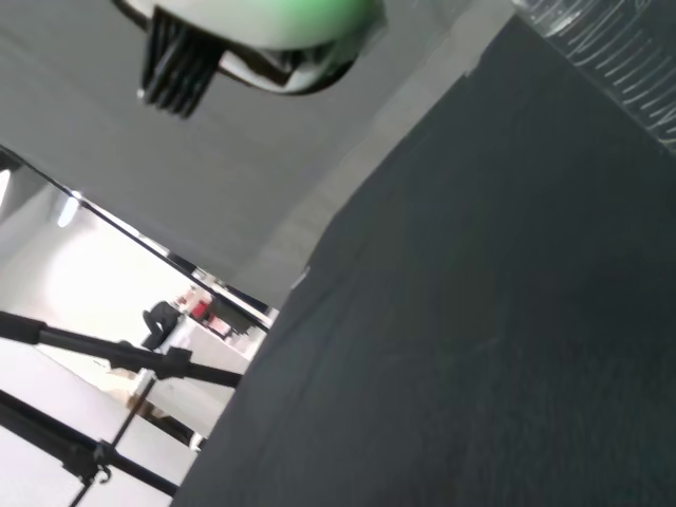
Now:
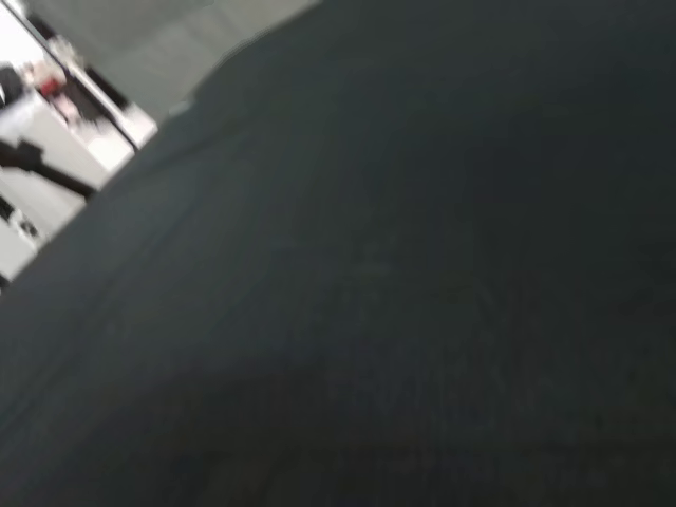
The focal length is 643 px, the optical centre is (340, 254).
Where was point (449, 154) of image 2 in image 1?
[536, 214]
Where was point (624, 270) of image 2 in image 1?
out of view
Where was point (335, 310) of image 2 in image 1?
[463, 394]
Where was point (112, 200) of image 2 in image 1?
[257, 374]
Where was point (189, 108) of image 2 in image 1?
[306, 276]
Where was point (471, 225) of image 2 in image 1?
[574, 265]
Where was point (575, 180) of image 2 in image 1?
[663, 183]
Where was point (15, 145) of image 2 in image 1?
[166, 353]
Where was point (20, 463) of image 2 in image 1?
out of view
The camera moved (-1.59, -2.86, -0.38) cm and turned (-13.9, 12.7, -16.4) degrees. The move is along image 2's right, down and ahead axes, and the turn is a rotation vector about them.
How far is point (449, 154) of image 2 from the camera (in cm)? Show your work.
Match in image 1: (536, 214)
Lens distortion: small
With the camera's turn undone = (536, 214) rotated by (13.9, -12.7, 16.4) degrees = (419, 96)
Shift in y = 96 − 154 = -58 px
Pixels from centre = 96 − 254 = -158 px
Depth = (focal length × move down − pixels from centre × move ahead) / shift = (643 × (-2.86) − (-158) × (-0.38)) / (-58) = (-1838.98 − 60.04) / (-58) = -1899.02 / (-58) = 32.7 cm
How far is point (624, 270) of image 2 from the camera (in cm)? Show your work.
Match in image 1: out of view, so can't triangulate
Depth by eye ≈ 20.5 cm
